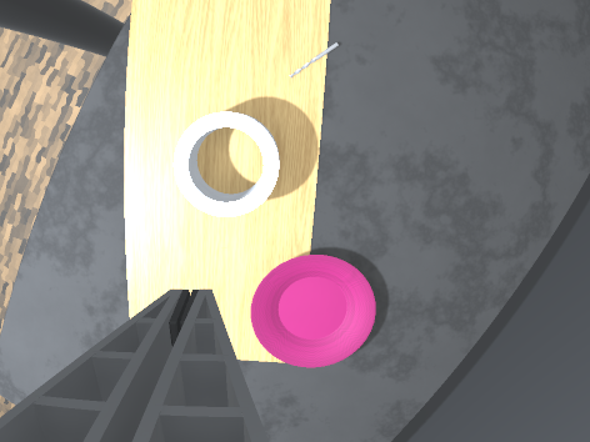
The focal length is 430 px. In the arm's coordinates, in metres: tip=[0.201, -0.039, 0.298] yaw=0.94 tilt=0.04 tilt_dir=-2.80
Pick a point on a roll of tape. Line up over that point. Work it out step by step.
Roll of tape: at (198, 184)
Going straight down, the gripper lands at: (252, 173)
Gap right in the image ≈ -0.055 m
Gap up in the image ≈ -0.006 m
Image right, in the arm's axes = (cos(yaw), sin(yaw)) = (cos(0.94), sin(0.94)) = (0.590, 0.808)
Image up, in the arm's axes = (-sin(yaw), cos(yaw)) = (-0.808, 0.590)
Move = gap right × image right + gap up × image up = -0.055 × (0.590, 0.808) + (-0.006) × (-0.808, 0.590) = (-0.028, -0.048) m
New position = tip + move = (0.201, -0.039) + (-0.028, -0.048) = (0.173, -0.087) m
Length of the move = √((-0.028)² + (-0.048)²) = 0.056 m
Lined up before moving (within 0.02 m)? 0.056 ≥ 0.02, so no
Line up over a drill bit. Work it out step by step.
Drill bit: at (315, 58)
Going straight down, the gripper lands at: (252, 173)
Gap right in the image ≈ 0.069 m
Gap up in the image ≈ 0.130 m
Image right, in the arm's axes = (cos(yaw), sin(yaw)) = (cos(0.94), sin(0.94)) = (0.590, 0.808)
Image up, in the arm's axes = (-sin(yaw), cos(yaw)) = (-0.808, 0.590)
Move = gap right × image right + gap up × image up = 0.069 × (0.590, 0.808) + 0.130 × (-0.808, 0.590) = (-0.064, 0.132) m
New position = tip + move = (0.201, -0.039) + (-0.064, 0.132) = (0.137, 0.093) m
Length of the move = √((-0.064)² + 0.132²) = 0.147 m
Lined up before moving (within 0.02 m)? 0.147 ≥ 0.02, so no
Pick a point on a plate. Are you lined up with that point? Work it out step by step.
Plate: at (313, 311)
Going straight down, the gripper lands at: (252, 173)
Gap right in the image ≈ 0.070 m
Gap up in the image ≈ -0.166 m
Image right, in the arm's axes = (cos(yaw), sin(yaw)) = (cos(0.94), sin(0.94)) = (0.590, 0.808)
Image up, in the arm's axes = (-sin(yaw), cos(yaw)) = (-0.808, 0.590)
Move = gap right × image right + gap up × image up = 0.070 × (0.590, 0.808) + (-0.166) × (-0.808, 0.590) = (0.175, -0.041) m
New position = tip + move = (0.201, -0.039) + (0.175, -0.041) = (0.376, -0.080) m
Length of the move = √(0.175² + (-0.041)²) = 0.180 m
Lined up (within 0.02 m)? 0.180 ≥ 0.02, so no
